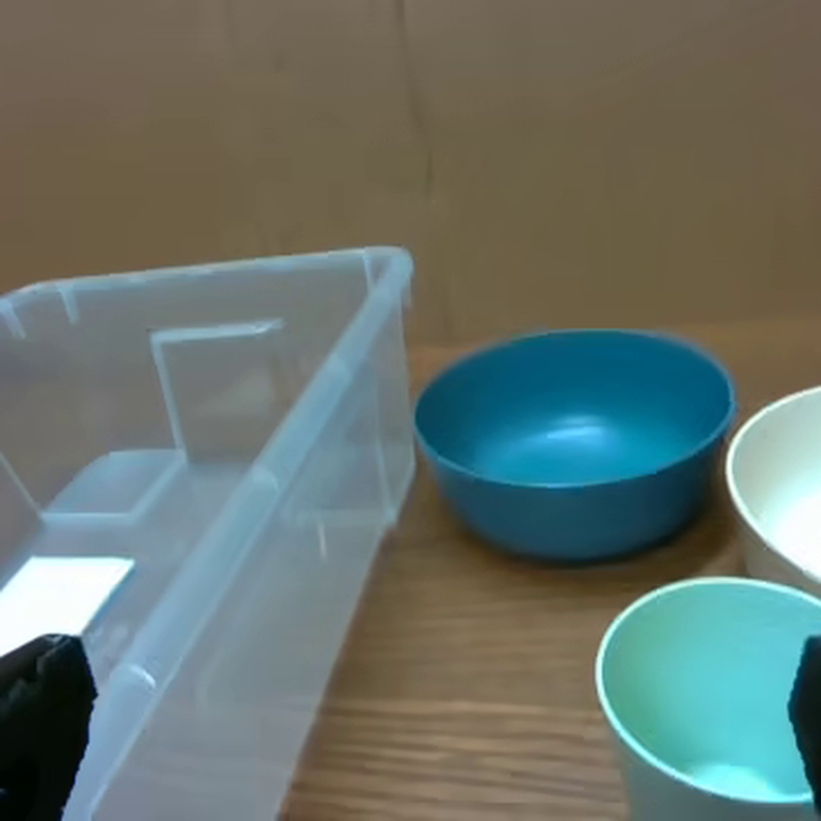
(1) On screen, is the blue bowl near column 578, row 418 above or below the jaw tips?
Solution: above
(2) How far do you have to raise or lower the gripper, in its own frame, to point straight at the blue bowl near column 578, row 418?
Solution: 13.0 cm down
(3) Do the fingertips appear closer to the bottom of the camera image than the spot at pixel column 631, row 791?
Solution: no
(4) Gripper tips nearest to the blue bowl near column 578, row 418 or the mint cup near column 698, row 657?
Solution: mint cup
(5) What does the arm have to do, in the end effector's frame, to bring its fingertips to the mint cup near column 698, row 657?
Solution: 8.9 cm right, 10.8 cm down and 12.0 cm forward
